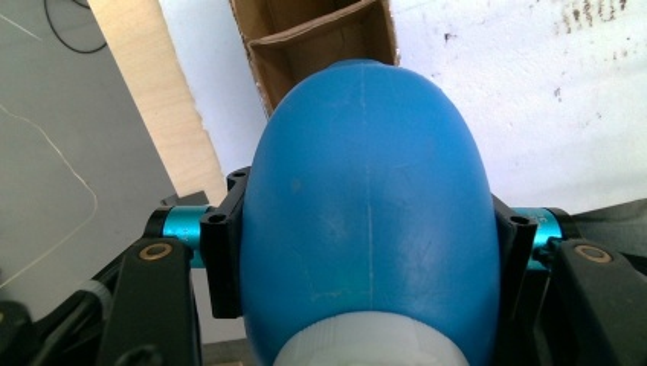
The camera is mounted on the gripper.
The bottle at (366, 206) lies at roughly 0.07 meters from the camera.
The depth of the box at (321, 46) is 0.37 meters.
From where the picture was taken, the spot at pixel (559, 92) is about 0.38 meters away.
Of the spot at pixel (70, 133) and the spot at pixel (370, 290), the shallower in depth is the spot at pixel (370, 290).
